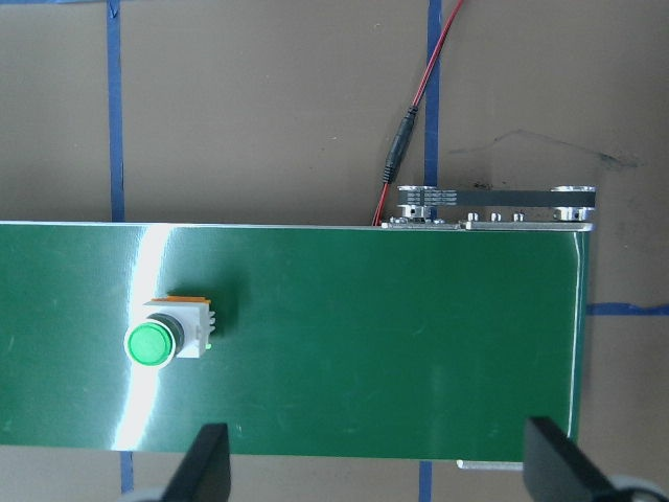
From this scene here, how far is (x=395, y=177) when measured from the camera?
1.205 ft

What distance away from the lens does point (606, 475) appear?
1.263ft

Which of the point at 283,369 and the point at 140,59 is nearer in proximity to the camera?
the point at 283,369

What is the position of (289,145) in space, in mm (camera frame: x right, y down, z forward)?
(-38, -79, 367)

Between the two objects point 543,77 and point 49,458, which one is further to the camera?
point 49,458

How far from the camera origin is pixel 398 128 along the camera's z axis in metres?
0.36

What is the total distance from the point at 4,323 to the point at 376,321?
24.5 centimetres

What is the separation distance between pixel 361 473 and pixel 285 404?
12.2 centimetres

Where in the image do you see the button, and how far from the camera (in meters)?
[166, 337], 0.276 meters

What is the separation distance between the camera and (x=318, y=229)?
30.5 centimetres

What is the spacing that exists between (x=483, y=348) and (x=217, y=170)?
231 mm

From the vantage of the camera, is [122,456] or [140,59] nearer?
[140,59]

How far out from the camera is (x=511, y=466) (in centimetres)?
31.1

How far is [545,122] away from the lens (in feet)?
1.18

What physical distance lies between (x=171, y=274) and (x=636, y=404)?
36.4 centimetres

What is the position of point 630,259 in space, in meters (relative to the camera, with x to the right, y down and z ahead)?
(0.223, 0.007, 0.368)

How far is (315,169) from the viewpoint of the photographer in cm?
36.9

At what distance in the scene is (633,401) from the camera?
1.242ft
